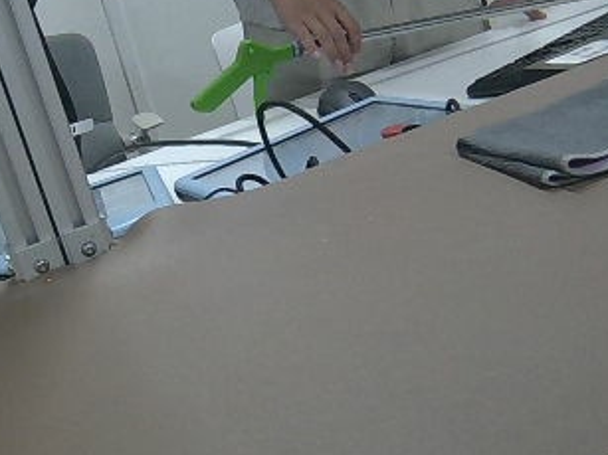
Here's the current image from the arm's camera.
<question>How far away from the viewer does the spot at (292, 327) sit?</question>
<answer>Roughly 0.450 m</answer>
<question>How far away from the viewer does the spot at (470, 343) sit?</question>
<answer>Roughly 0.398 m</answer>
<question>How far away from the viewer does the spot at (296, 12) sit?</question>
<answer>Roughly 1.347 m</answer>
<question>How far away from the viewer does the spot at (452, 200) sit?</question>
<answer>Roughly 0.562 m</answer>
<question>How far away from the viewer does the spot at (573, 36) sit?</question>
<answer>Roughly 1.256 m</answer>
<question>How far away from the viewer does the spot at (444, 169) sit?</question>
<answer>Roughly 0.622 m</answer>
